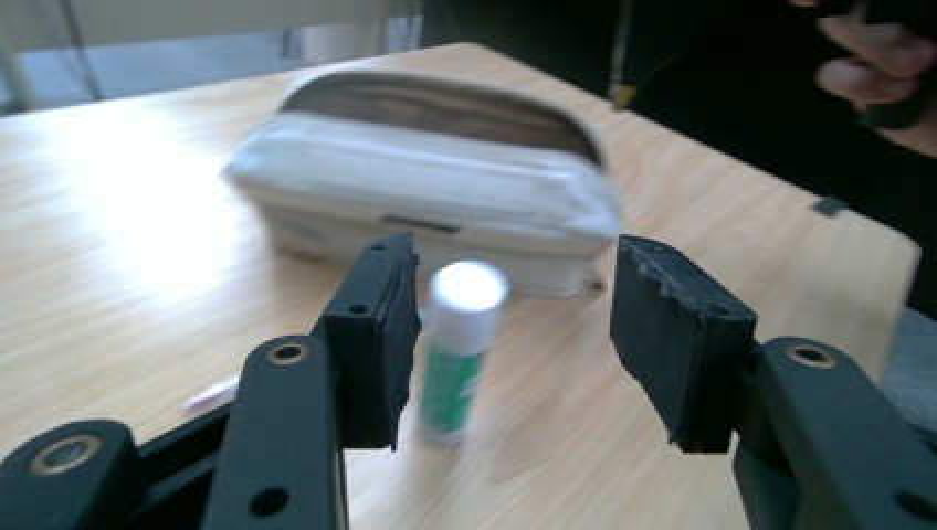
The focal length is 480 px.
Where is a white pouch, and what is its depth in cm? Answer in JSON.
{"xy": [387, 153], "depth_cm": 22.0}
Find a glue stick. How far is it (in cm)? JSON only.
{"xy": [469, 288], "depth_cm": 17.2}
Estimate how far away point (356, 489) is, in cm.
20.6
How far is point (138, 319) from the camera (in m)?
0.255
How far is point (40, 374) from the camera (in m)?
0.223
